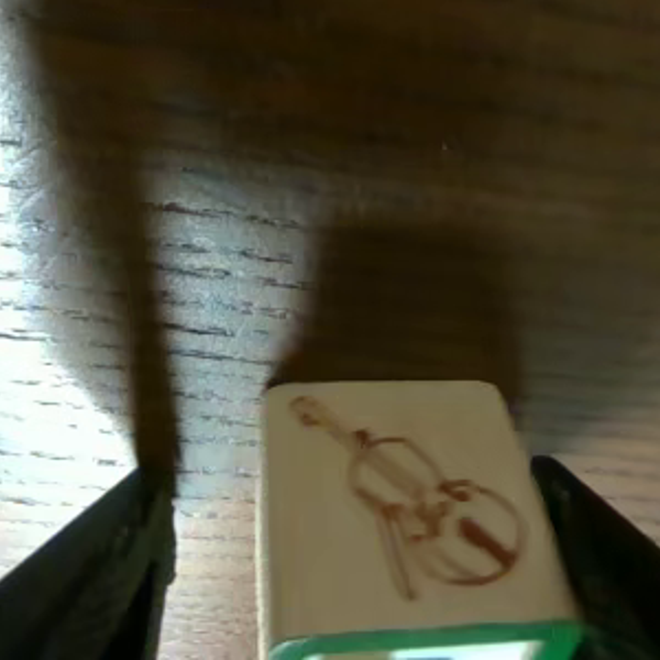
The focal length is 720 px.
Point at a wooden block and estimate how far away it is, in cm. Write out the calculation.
Location: (410, 557)
Edge pixels: (260, 521), (546, 521)
Apparent size = 546 − 260 = 286 px
Actual size ≈ 3.0 cm
Depth = focal length × actual size ÷ apparent size = 720 × 3.0 ÷ 286 = 7.6 cm
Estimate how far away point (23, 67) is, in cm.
6.0
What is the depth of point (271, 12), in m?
0.06
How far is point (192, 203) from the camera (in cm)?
7.0
